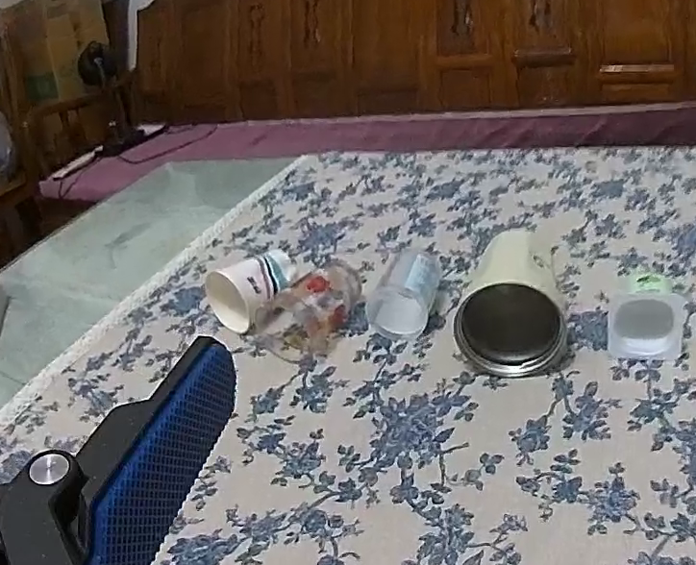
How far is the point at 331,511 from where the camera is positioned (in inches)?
15.93

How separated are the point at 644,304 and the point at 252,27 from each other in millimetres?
1710

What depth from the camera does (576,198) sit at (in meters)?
0.73

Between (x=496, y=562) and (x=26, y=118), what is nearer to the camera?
(x=496, y=562)

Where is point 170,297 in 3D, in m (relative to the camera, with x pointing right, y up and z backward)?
(-0.222, -0.024, -0.721)

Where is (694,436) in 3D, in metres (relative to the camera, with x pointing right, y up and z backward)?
(0.240, -0.122, -0.366)

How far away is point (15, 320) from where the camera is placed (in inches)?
29.87

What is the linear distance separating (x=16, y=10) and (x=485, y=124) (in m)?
1.77

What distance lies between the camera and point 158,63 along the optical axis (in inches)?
80.70

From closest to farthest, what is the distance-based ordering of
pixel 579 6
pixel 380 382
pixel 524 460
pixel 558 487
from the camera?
1. pixel 558 487
2. pixel 524 460
3. pixel 380 382
4. pixel 579 6

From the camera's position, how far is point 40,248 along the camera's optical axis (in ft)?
3.18

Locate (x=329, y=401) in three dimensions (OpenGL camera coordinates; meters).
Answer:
(-0.018, -0.102, -0.507)

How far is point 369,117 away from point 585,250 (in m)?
1.14

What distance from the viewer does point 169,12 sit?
1951 millimetres

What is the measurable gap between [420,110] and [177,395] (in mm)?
1619

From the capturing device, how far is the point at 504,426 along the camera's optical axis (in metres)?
0.43

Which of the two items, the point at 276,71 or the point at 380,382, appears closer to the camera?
the point at 380,382

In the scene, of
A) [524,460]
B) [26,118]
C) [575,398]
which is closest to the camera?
[524,460]

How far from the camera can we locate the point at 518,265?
1.539ft

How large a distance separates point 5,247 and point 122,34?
1146 mm

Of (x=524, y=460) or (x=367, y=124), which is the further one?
(x=367, y=124)

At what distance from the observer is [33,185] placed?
1.82 m

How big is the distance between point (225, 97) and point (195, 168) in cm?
86.9
